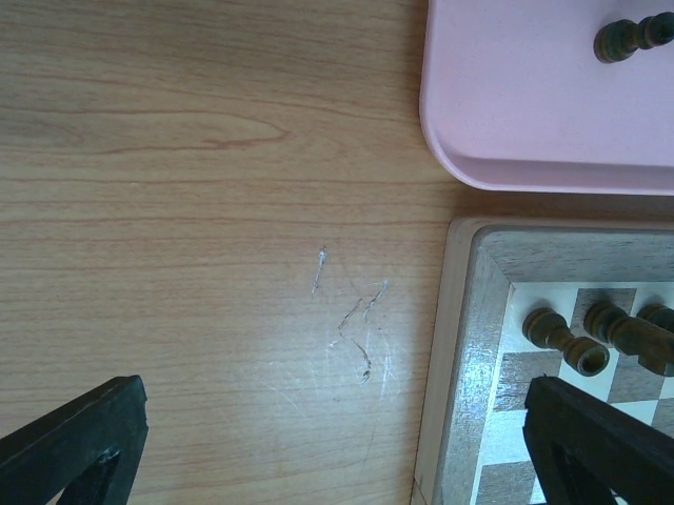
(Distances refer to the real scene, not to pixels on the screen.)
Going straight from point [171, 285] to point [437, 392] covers 13 cm.
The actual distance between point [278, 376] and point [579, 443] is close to 14 cm.
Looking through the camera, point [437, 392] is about 19 cm away.
